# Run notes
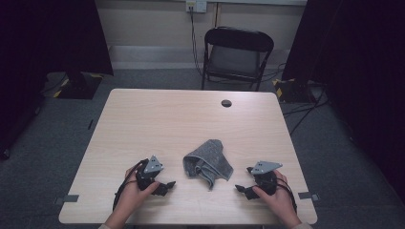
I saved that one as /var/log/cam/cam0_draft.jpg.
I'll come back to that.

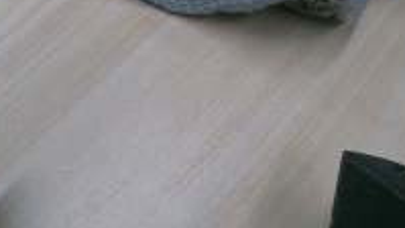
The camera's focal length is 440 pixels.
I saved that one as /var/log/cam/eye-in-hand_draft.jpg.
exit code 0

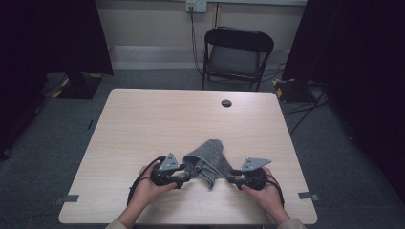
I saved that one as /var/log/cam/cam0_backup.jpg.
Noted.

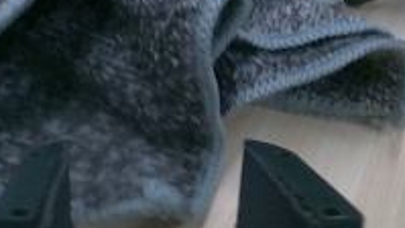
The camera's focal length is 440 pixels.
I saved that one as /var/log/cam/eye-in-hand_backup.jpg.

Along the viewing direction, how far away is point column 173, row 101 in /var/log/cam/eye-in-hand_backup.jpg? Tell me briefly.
The depth of point column 173, row 101 in /var/log/cam/eye-in-hand_backup.jpg is 12.2 cm.

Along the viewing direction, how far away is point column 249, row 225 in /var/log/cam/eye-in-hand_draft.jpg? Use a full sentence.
The camera is separated from point column 249, row 225 in /var/log/cam/eye-in-hand_draft.jpg by 10.7 cm.

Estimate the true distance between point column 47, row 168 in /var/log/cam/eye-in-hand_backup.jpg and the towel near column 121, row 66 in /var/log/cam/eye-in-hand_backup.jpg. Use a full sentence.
The towel near column 121, row 66 in /var/log/cam/eye-in-hand_backup.jpg lies at a distance from point column 47, row 168 in /var/log/cam/eye-in-hand_backup.jpg of about 5.1 cm.

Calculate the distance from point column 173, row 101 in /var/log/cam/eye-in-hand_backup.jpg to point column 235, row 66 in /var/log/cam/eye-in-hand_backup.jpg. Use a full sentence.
The direct distance between point column 173, row 101 in /var/log/cam/eye-in-hand_backup.jpg and point column 235, row 66 in /var/log/cam/eye-in-hand_backup.jpg works out to 2.7 cm.

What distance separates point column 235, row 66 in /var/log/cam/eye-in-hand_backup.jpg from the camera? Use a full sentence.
The z-distance from the camera to point column 235, row 66 in /var/log/cam/eye-in-hand_backup.jpg is 13.9 cm.

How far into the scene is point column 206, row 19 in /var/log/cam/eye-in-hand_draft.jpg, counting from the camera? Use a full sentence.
The camera sees point column 206, row 19 in /var/log/cam/eye-in-hand_draft.jpg at a depth of 14.2 cm.

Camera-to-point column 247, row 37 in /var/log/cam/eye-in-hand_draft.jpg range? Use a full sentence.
The distance between the lens and point column 247, row 37 in /var/log/cam/eye-in-hand_draft.jpg is 14.0 cm.

